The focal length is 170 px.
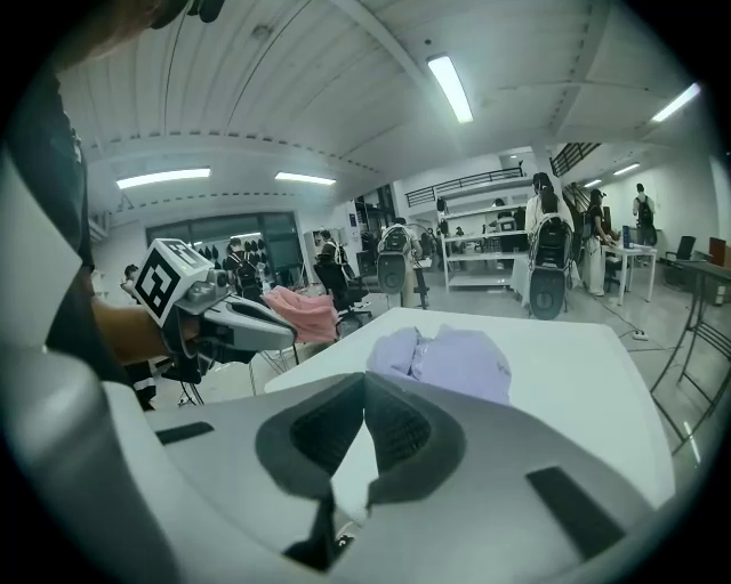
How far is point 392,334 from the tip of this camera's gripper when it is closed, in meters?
0.353

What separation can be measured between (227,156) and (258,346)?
10.208 feet

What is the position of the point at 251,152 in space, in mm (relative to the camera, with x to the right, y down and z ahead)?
(-1504, -1842, 1716)

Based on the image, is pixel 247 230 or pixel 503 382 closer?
pixel 503 382

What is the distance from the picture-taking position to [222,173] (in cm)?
206.1

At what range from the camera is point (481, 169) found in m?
6.256

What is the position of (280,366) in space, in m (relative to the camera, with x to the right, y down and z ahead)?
(-0.941, 0.885, 1.748)

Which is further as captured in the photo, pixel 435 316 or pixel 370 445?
pixel 435 316

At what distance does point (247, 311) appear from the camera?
0.207m

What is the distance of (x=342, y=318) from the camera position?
262.7 centimetres

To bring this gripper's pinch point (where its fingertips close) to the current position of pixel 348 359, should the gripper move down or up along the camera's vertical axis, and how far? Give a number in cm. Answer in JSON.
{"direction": "down", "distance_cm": 14.2}

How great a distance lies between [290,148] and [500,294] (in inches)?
160.81

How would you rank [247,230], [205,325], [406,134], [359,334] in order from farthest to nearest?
[247,230] → [406,134] → [359,334] → [205,325]

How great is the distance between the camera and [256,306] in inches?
8.50

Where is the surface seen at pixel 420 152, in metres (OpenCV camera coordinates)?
(1.131, -2.703, 2.797)

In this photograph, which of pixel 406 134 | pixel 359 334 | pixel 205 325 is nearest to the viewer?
pixel 205 325

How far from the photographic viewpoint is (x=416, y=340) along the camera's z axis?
15.52 inches

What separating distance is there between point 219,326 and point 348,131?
3.009 m

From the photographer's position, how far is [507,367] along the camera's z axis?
0.250 metres

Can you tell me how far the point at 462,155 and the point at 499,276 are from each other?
8.776 feet

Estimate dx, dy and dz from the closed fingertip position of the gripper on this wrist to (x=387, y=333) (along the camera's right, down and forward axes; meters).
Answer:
(0.085, 0.092, 0.435)

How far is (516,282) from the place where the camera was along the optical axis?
1.962 metres

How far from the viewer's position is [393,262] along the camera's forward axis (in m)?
1.718

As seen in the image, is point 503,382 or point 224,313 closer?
point 224,313

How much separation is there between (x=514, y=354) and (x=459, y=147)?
4036 mm

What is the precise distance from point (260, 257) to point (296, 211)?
1.536 m

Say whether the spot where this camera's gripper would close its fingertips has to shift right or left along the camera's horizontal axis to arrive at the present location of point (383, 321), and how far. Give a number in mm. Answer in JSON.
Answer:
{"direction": "right", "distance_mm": 79}
